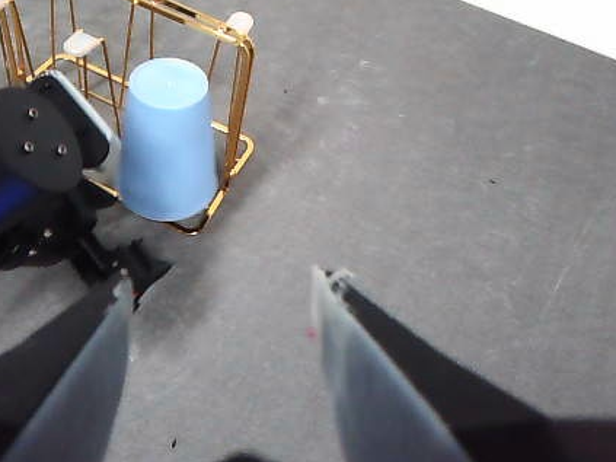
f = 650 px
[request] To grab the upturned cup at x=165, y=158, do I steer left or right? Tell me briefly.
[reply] Left, that's it.
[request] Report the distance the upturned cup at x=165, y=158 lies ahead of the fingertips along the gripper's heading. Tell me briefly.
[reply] 32 cm or so.
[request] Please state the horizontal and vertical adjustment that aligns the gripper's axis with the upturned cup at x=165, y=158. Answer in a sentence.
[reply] The gripper should go 5 cm to the left and 10 cm down.
